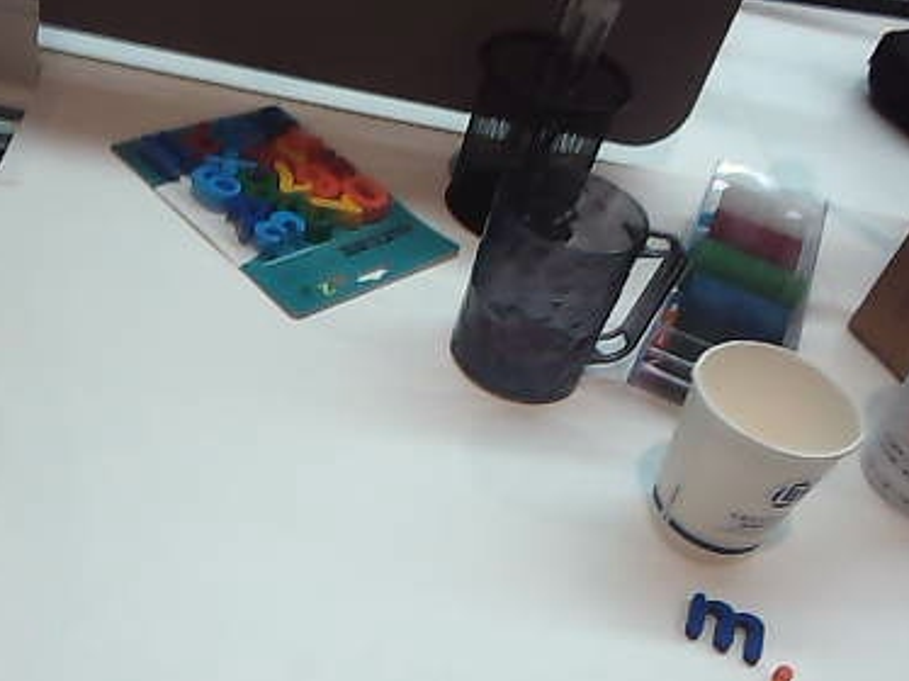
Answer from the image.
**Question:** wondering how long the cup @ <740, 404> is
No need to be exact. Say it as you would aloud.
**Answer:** Ten centimetres

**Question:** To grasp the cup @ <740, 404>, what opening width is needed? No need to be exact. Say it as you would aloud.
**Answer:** Seven centimetres

